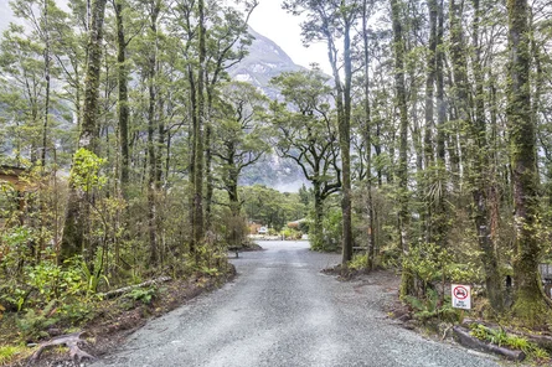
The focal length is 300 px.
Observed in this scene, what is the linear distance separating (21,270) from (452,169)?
25.6ft

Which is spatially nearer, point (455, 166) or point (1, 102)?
point (455, 166)

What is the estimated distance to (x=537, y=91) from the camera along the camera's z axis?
10.1 m

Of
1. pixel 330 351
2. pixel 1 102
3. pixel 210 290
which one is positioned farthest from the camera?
pixel 1 102

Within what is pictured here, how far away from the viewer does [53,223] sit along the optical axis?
5.15m

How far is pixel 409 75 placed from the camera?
366 inches

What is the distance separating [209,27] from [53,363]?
14.0 metres

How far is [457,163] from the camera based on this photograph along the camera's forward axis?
569cm

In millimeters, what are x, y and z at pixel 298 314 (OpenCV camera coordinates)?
(418, 2435, 5316)

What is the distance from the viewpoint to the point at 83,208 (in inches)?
216

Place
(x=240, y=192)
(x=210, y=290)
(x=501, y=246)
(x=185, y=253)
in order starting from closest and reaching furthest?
1. (x=501, y=246)
2. (x=210, y=290)
3. (x=185, y=253)
4. (x=240, y=192)

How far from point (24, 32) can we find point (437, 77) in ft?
58.0

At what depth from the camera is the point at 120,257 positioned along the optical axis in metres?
7.15

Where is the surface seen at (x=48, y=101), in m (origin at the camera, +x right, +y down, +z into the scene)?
(-10.17, -3.62, 13.94)

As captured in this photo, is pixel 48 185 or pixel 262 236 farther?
pixel 262 236

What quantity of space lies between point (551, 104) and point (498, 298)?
13981mm

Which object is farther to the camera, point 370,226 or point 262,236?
point 262,236

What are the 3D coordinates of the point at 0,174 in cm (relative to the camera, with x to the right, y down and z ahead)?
(-932, -26, 1037)

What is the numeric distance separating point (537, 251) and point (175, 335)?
17.5ft

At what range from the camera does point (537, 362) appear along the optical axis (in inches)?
124

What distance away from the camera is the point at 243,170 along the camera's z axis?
23084 mm

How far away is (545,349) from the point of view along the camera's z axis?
3315mm

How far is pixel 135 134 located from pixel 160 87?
431 cm
